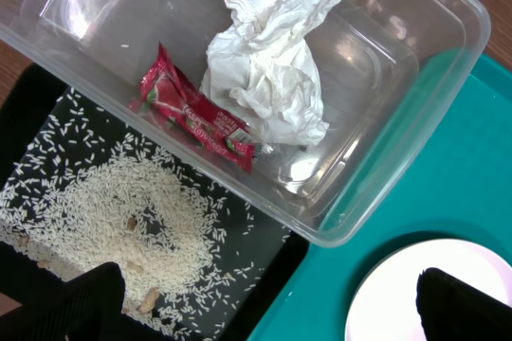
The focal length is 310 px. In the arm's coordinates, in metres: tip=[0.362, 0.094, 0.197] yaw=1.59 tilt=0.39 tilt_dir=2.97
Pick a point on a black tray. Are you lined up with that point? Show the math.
Black tray: pixel (2, 268)
Spot straight below the gripper: (258, 212)
Offset right in the image ≈ -0.236 m
Offset up in the image ≈ -0.073 m
Image right, in the arm's axes = (cos(yaw), sin(yaw)) = (cos(1.59), sin(1.59)) = (-0.019, 1.000)
Image up, in the arm's axes = (-sin(yaw), cos(yaw)) = (-1.000, -0.019)
Move = offset right * image right + offset up * image up = -0.236 * (-0.019, 1.000) + (-0.073) * (-1.000, -0.019) = (0.077, -0.235) m
New position = tip + move = (0.362, 0.094) + (0.077, -0.235) = (0.439, -0.141) m
Length of the move = sqrt(0.077^2 + (-0.235)^2) = 0.247 m
Lined up (within 0.02 m)? 0.247 >= 0.02, so no
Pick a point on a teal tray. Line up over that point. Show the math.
Teal tray: pixel (483, 192)
Spot straight below the gripper: (258, 212)
Offset right in the image ≈ 0.230 m
Offset up in the image ≈ -0.001 m
Image right, in the arm's axes = (cos(yaw), sin(yaw)) = (cos(1.59), sin(1.59)) = (-0.019, 1.000)
Image up, in the arm's axes = (-sin(yaw), cos(yaw)) = (-1.000, -0.019)
Move = offset right * image right + offset up * image up = 0.230 * (-0.019, 1.000) + (-0.001) * (-1.000, -0.019) = (-0.003, 0.230) m
New position = tip + move = (0.362, 0.094) + (-0.003, 0.230) = (0.359, 0.324) m
Length of the move = sqrt((-0.003)^2 + 0.230^2) = 0.230 m
Lined up before the move (within 0.02 m)? 0.230 >= 0.02, so no
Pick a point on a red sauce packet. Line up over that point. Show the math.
Red sauce packet: pixel (169, 91)
Spot straight below the gripper: (258, 212)
Offset right in the image ≈ -0.071 m
Offset up in the image ≈ 0.086 m
Image right, in the arm's axes = (cos(yaw), sin(yaw)) = (cos(1.59), sin(1.59)) = (-0.019, 1.000)
Image up, in the arm's axes = (-sin(yaw), cos(yaw)) = (-1.000, -0.019)
Move = offset right * image right + offset up * image up = -0.071 * (-0.019, 1.000) + 0.086 * (-1.000, -0.019) = (-0.085, -0.073) m
New position = tip + move = (0.362, 0.094) + (-0.085, -0.073) = (0.277, 0.021) m
Length of the move = sqrt((-0.085)^2 + (-0.073)^2) = 0.112 m
Lined up before the move (within 0.02 m)? 0.112 >= 0.02, so no
